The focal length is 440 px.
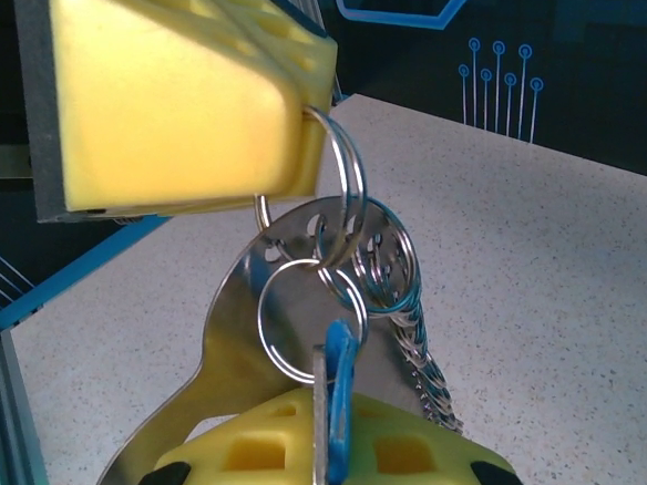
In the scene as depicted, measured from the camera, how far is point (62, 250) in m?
0.702

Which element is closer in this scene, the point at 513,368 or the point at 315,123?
the point at 315,123

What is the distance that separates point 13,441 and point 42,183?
56.1cm

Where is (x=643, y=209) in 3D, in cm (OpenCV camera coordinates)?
(35.0, -3.6, 47.2)

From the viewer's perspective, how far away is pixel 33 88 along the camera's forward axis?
0.068 m

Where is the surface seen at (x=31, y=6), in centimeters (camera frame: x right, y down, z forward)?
(-4.3, -3.5, 6.4)

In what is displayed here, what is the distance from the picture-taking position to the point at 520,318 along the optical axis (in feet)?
1.382

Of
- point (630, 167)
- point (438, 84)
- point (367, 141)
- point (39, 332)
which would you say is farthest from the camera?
point (367, 141)

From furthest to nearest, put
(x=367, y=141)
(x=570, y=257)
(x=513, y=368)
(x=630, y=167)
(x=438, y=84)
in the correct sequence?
1. (x=367, y=141)
2. (x=438, y=84)
3. (x=630, y=167)
4. (x=570, y=257)
5. (x=513, y=368)

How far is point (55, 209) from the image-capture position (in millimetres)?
70

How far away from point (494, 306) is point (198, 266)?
1.276ft

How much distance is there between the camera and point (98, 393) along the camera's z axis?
0.493m

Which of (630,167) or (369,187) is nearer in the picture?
(630,167)

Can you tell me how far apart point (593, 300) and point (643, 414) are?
112 mm

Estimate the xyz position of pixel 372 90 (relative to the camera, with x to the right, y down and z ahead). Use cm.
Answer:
(9.0, -27.9, 80.0)

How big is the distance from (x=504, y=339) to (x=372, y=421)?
0.378 metres

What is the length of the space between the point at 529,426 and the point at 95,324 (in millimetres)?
528

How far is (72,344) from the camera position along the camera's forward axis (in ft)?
1.846

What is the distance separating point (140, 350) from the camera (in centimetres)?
52.4

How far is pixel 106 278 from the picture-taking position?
25.36 inches

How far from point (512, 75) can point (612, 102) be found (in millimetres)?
125

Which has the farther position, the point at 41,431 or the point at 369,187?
the point at 369,187

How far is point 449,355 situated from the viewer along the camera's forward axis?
16.30 inches
